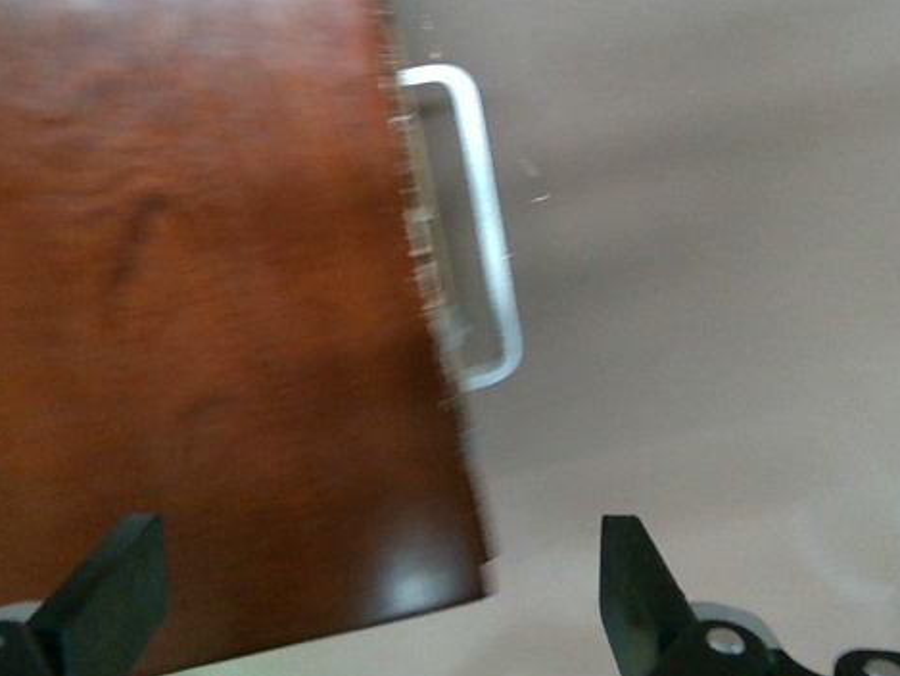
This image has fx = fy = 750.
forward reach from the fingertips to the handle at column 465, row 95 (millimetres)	341
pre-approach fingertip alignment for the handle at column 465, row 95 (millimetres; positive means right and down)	[33, -137]
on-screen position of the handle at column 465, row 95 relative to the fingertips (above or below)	above
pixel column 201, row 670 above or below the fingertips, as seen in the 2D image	below
